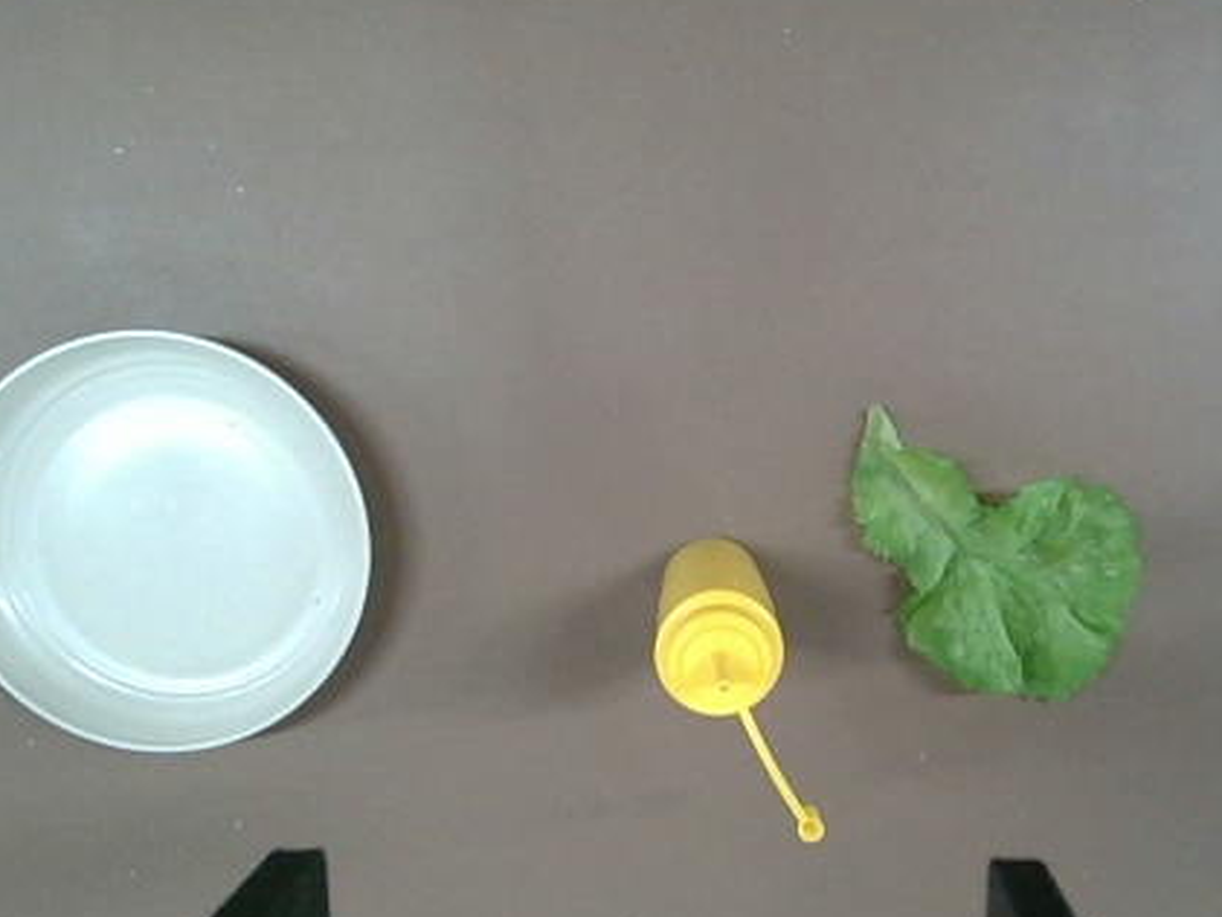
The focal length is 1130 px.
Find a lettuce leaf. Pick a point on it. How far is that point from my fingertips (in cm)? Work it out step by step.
Where the fingertips would meet: at (667, 883), depth ≈ 16.4 cm
Lettuce leaf: at (1011, 590), depth ≈ 54.7 cm
Forward = object depth − fingertip depth = 54.7 − 16.4 = 38.3 cm
Right of the fingertips ≈ 14.2 cm
Down from the fingertips ≈ -0.3 cm
Total distance = √(forward² + right² + down²) = √(38.3² + 14.2² + (-0.3)²) = 40.8 cm
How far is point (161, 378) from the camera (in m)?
0.521
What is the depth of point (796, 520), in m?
0.552
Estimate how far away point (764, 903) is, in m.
0.574
